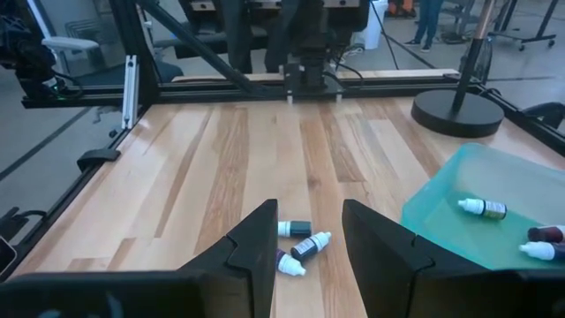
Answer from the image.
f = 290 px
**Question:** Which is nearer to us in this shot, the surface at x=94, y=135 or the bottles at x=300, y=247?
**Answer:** the bottles at x=300, y=247

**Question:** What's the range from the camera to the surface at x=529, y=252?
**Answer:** 29.0 cm

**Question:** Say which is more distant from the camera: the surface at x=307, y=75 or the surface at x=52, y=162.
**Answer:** the surface at x=52, y=162

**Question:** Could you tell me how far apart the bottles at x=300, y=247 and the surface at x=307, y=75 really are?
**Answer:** 42.8 cm

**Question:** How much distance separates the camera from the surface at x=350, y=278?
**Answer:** 28.3 cm

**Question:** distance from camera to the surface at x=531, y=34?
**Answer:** 381.9 cm

